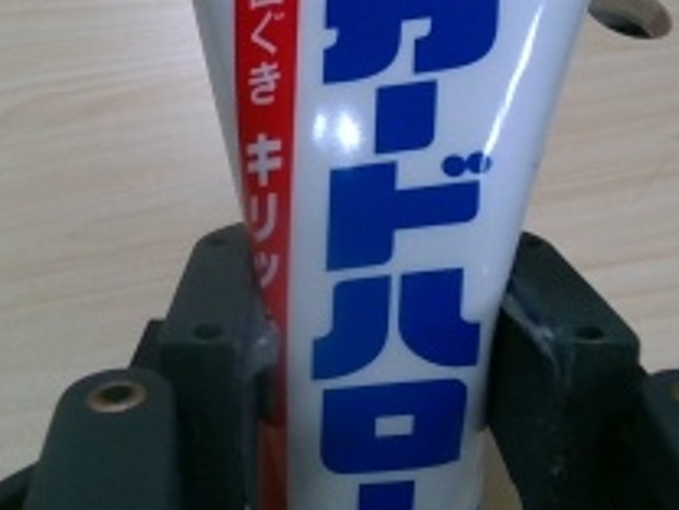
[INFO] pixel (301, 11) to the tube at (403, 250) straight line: 2.8 centimeters
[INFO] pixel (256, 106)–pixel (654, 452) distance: 5.4 centimeters
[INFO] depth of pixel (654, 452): 7.0 centimeters
